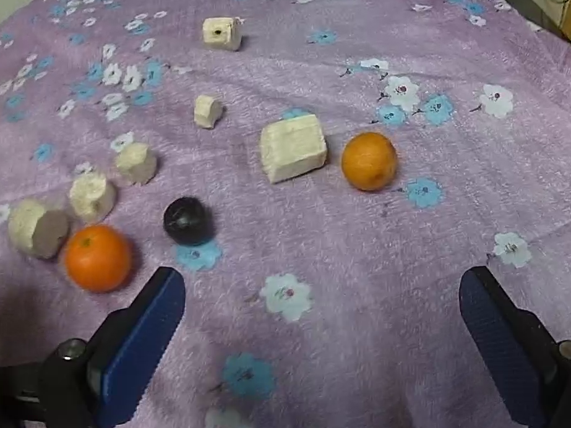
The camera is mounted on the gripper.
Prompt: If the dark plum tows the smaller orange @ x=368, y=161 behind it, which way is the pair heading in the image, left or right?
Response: left

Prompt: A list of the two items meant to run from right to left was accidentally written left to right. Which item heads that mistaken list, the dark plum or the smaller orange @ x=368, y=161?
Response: the dark plum

